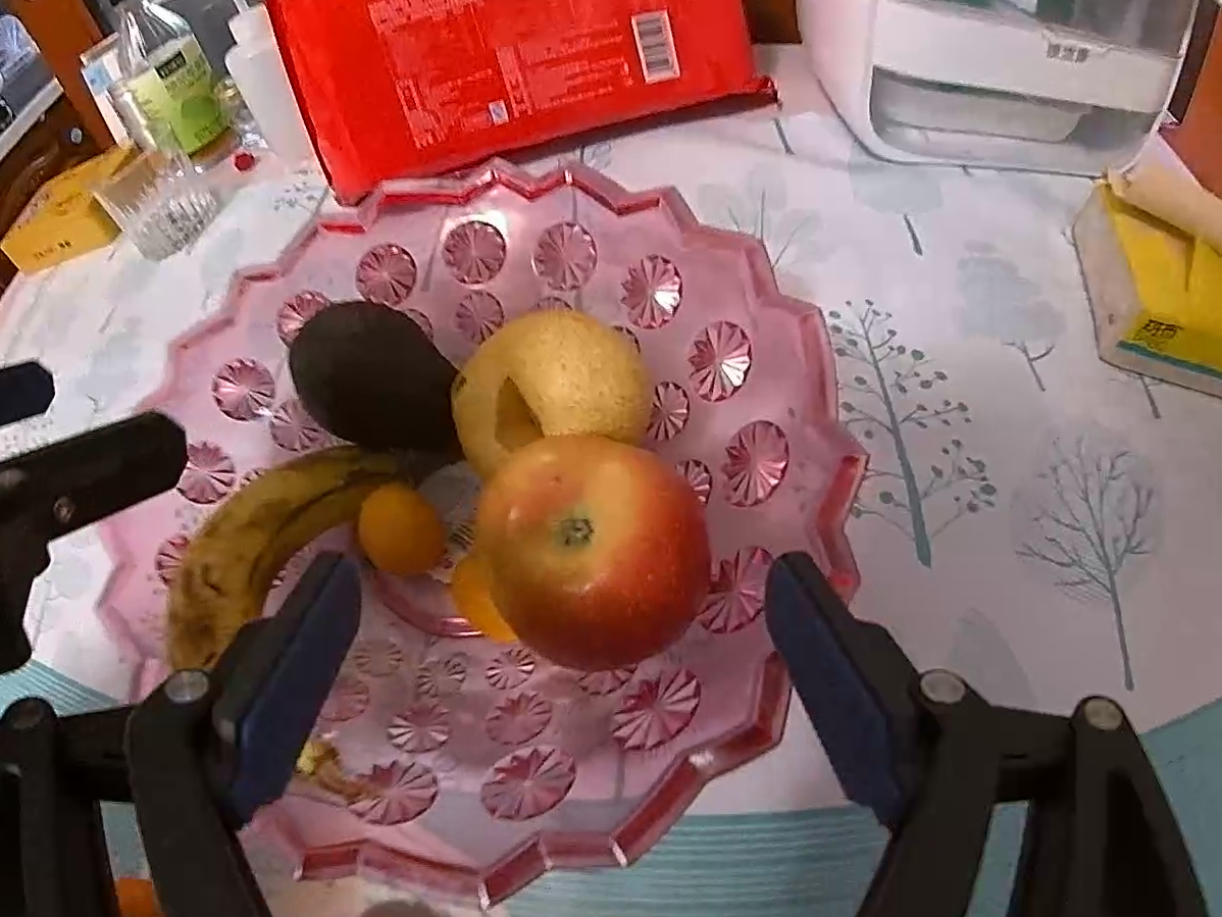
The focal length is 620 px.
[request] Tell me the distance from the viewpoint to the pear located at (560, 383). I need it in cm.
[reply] It's about 20.0 centimetres away.
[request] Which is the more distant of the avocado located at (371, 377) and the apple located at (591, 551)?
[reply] The avocado is deeper.
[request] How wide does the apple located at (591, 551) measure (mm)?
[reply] Around 66 millimetres, I'd say.
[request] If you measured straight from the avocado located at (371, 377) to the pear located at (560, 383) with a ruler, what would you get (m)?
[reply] About 0.078 metres.
